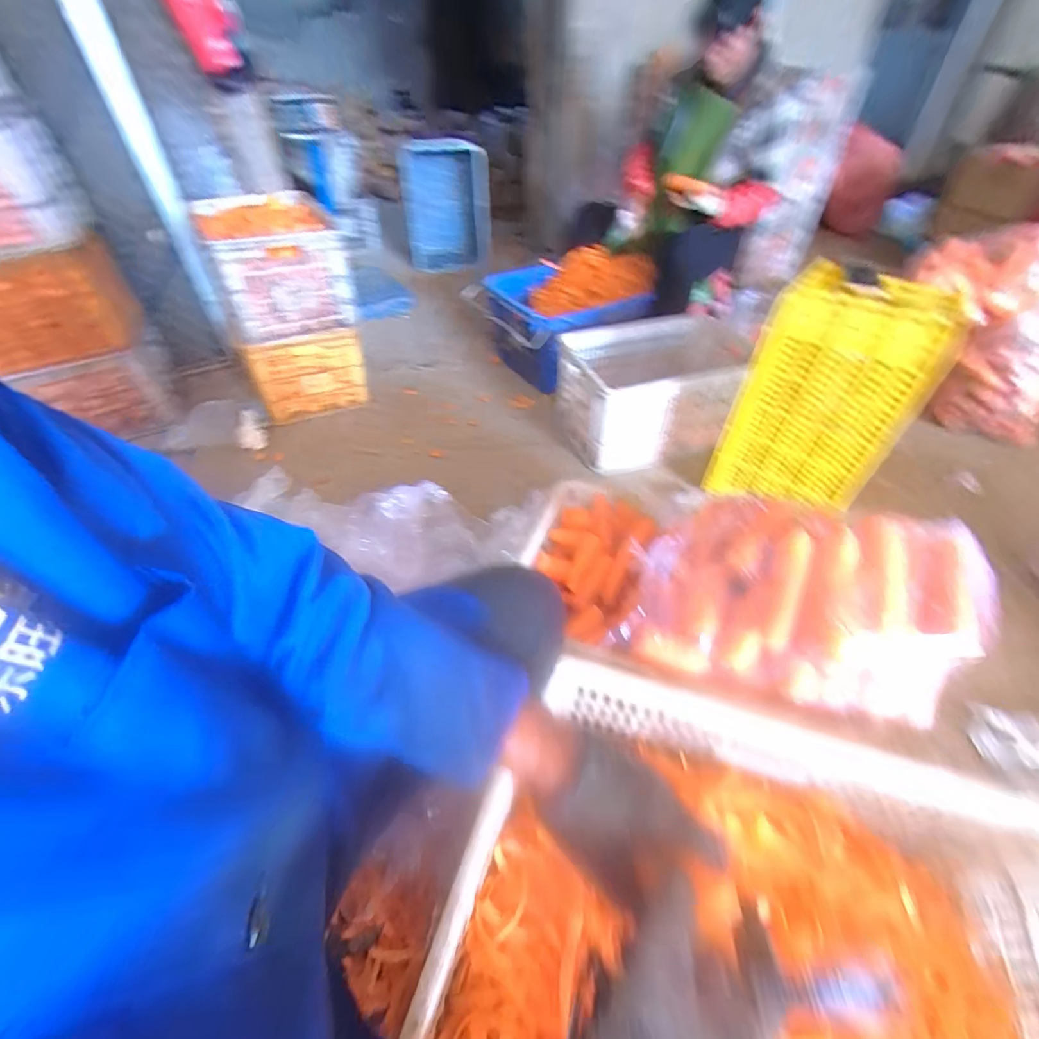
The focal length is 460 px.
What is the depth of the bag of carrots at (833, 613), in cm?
61.7
